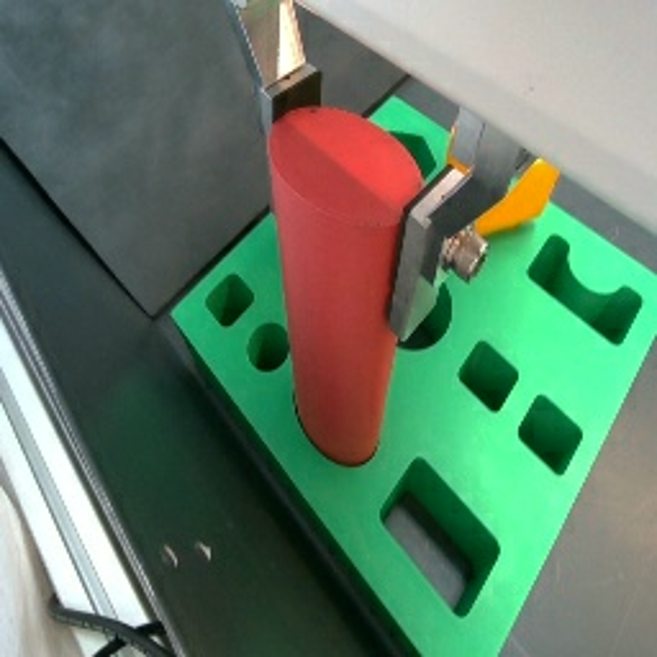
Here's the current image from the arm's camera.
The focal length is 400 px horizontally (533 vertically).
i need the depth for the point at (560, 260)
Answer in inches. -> Approximately 11.1 inches
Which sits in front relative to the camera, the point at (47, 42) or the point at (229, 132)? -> The point at (47, 42)
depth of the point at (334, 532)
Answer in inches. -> Approximately 8.2 inches
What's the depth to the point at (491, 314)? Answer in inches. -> Approximately 10.1 inches
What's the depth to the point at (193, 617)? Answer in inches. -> Approximately 4.6 inches
